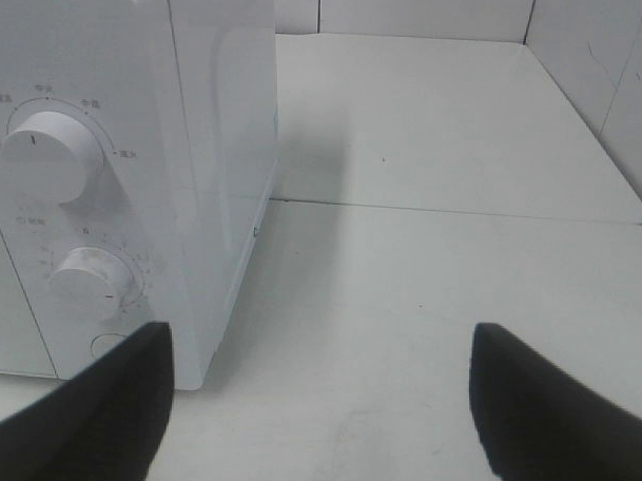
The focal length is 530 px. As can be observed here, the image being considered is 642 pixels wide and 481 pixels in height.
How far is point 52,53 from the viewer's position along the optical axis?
214 millimetres

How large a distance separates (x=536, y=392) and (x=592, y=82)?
2.401ft

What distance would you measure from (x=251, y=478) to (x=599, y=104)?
24.67 inches

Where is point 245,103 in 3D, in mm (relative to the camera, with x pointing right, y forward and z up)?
(-55, 380, 99)

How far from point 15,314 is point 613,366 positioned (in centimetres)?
39.9

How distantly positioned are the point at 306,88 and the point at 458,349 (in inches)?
20.89

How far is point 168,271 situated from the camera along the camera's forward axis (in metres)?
0.279

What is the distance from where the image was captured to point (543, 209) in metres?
0.551

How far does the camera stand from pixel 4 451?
0.068 m

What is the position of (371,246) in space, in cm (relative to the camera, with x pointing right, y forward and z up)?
(4.7, 49.2, -0.5)

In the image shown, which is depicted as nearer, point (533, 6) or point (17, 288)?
point (17, 288)

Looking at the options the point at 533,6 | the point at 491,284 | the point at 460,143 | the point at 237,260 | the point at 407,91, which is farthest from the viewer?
the point at 533,6

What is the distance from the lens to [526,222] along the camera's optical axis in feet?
1.754

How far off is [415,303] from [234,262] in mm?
152

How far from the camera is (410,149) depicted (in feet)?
2.136

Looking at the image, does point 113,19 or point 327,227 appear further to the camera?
point 327,227

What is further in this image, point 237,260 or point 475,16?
point 475,16

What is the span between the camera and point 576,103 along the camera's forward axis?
74.4 centimetres

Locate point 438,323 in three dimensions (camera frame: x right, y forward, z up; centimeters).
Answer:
(9.2, 41.6, -6.5)

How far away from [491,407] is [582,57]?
765mm

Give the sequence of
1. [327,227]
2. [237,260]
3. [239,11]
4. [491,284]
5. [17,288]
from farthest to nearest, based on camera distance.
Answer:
[327,227]
[491,284]
[237,260]
[239,11]
[17,288]

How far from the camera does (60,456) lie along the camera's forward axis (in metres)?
0.069

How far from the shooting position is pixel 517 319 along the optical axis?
424 millimetres
